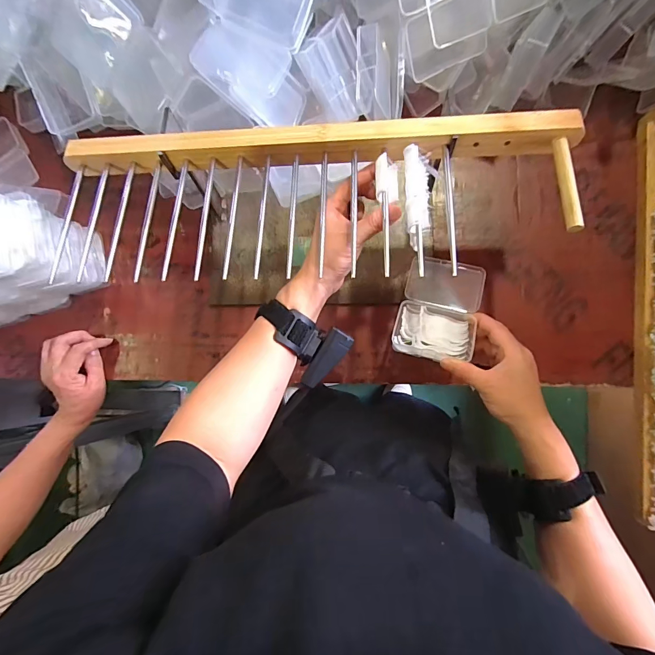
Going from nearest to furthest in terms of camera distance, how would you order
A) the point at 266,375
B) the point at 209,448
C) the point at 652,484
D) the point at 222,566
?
the point at 222,566
the point at 209,448
the point at 266,375
the point at 652,484

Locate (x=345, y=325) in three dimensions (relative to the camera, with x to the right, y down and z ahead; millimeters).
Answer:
(24, -3, 487)

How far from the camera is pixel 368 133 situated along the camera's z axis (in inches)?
13.43

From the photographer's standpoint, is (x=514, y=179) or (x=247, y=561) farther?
(x=514, y=179)

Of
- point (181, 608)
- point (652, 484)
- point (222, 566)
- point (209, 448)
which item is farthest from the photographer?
point (652, 484)

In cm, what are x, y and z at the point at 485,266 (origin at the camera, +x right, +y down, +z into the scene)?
(20.5, -8.0, 47.6)

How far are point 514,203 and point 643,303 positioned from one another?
0.20m

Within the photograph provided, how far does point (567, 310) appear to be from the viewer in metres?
0.46

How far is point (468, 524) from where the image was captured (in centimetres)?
29.5

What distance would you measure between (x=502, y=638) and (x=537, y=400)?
244 mm

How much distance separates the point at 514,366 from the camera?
37.0 cm

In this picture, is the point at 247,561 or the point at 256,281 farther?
the point at 256,281

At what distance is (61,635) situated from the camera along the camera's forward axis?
148 mm

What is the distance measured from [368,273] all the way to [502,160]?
237 millimetres

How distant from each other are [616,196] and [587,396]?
113.0 centimetres

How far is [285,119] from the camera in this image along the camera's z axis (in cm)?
47.5

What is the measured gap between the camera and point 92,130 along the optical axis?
0.54 meters

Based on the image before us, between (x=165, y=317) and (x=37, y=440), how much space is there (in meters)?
0.22

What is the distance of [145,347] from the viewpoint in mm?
500

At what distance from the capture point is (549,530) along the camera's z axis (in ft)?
1.13

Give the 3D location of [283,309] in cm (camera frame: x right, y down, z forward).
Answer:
(-4.3, -1.7, 35.8)

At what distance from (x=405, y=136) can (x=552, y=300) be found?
0.939 ft
